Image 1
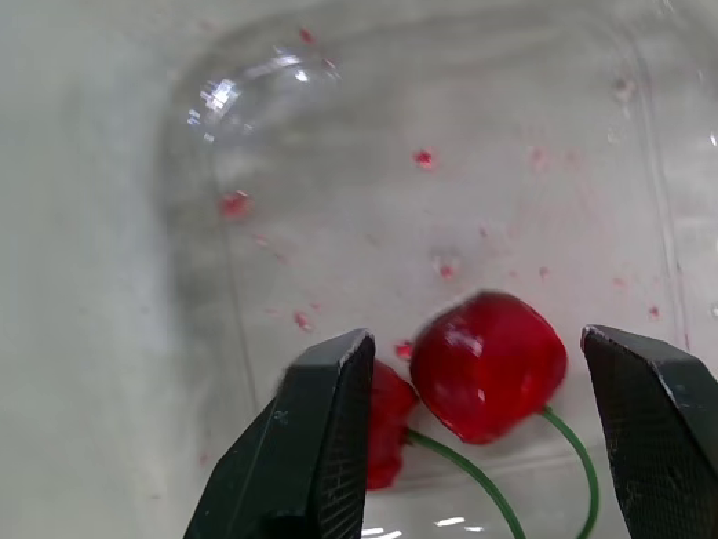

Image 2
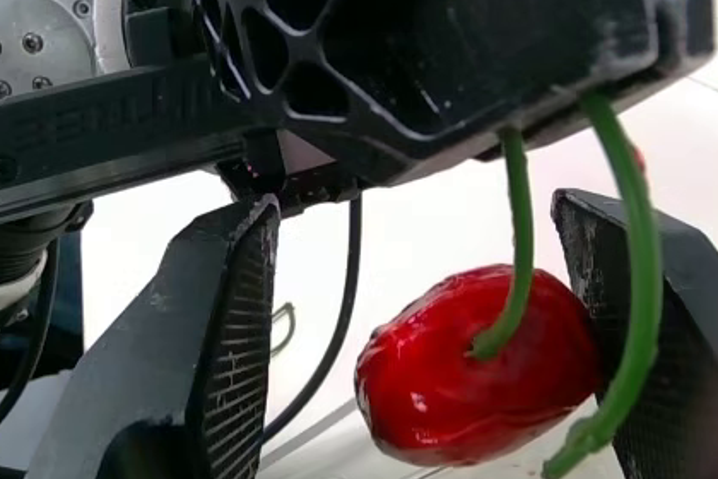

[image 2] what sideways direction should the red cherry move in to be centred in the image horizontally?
left

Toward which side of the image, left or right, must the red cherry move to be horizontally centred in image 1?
left

